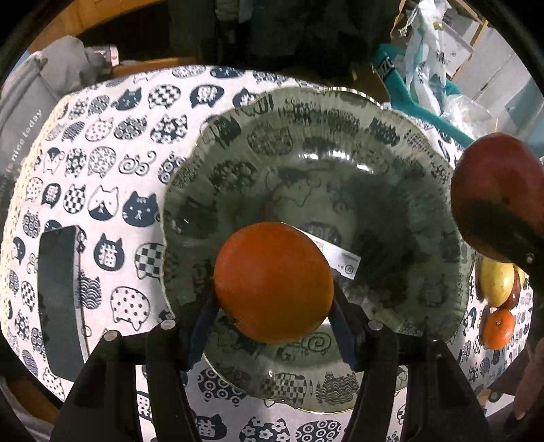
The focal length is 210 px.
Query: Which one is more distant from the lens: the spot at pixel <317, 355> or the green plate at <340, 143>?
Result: green plate at <340, 143>
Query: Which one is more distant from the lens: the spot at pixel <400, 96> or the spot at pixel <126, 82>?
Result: spot at pixel <400, 96>
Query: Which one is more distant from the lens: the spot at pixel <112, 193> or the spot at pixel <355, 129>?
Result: spot at pixel <355, 129>
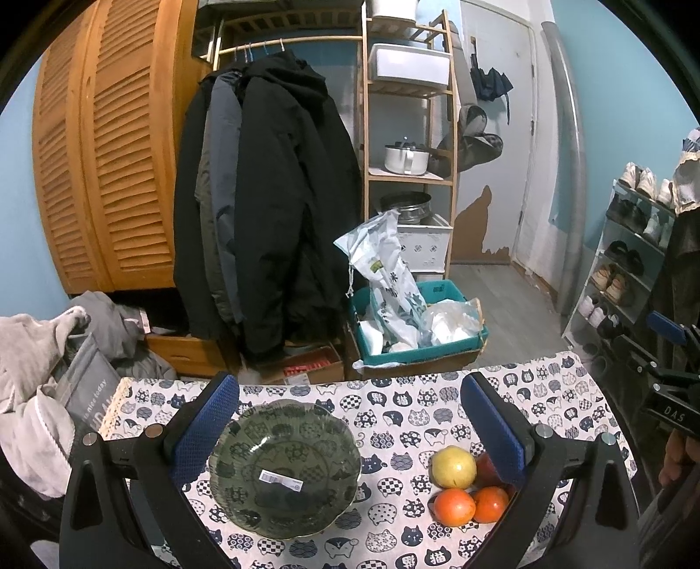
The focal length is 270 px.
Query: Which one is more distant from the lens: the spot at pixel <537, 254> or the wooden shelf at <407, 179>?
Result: spot at pixel <537, 254>
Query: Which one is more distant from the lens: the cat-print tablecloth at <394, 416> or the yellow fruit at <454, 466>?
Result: cat-print tablecloth
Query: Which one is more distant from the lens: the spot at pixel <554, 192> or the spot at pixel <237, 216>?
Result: spot at pixel <554, 192>
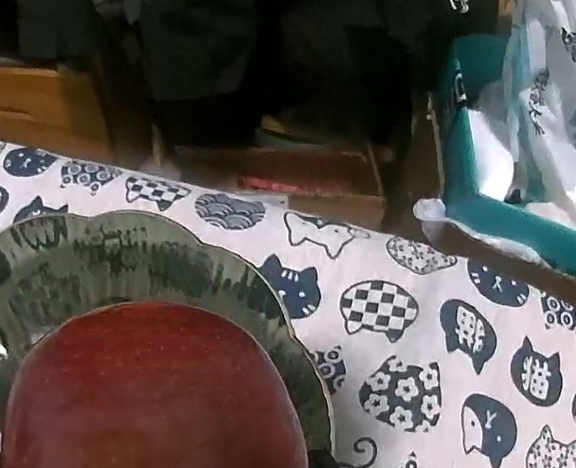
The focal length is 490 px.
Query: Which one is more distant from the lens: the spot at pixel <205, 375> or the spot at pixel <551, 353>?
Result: spot at pixel <551, 353>
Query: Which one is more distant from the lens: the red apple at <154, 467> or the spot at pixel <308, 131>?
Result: spot at pixel <308, 131>
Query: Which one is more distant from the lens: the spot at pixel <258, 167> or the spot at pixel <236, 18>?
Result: spot at pixel <258, 167>
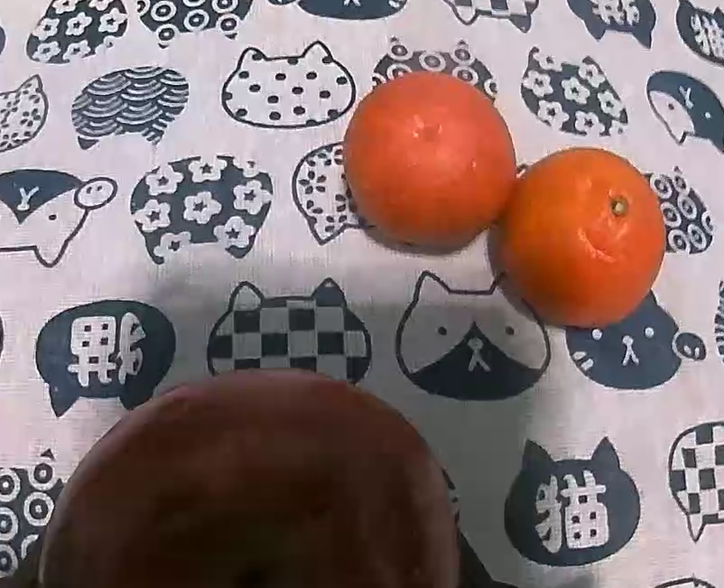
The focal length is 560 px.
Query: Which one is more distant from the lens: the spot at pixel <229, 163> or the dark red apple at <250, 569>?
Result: spot at pixel <229, 163>
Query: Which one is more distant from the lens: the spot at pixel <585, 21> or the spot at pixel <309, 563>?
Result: spot at pixel <585, 21>
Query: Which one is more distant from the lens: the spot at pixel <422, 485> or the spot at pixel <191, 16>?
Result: spot at pixel <191, 16>
